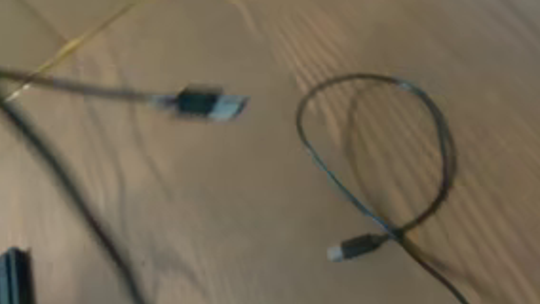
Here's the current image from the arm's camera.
Question: Depth reading at the surface at <358, 257>?
1: 112.1 centimetres
2: 53.1 centimetres
Answer: 2

Question: Depth reading at the surface at <35, 10>?
1: 95.1 centimetres
2: 189.3 centimetres
Answer: 1

Question: Depth reading at the surface at <27, 99>?
1: 98.6 centimetres
2: 171.0 centimetres
Answer: 1

Question: Depth reading at the surface at <92, 73>?
1: 329.6 centimetres
2: 93.3 centimetres
3: 175.4 centimetres
Answer: 2

